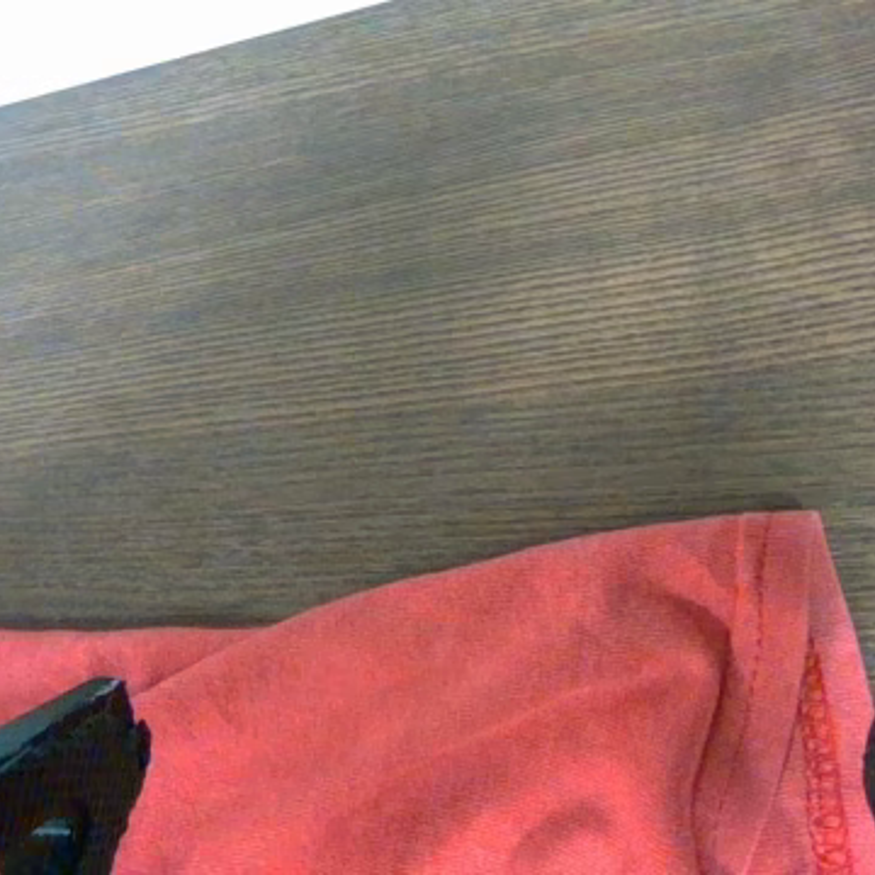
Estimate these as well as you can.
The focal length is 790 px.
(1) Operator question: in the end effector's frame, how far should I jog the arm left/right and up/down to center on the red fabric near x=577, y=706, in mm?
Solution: Go 15 millimeters right and 44 millimeters down.
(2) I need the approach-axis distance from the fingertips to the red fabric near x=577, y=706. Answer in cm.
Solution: It's 5 centimeters.
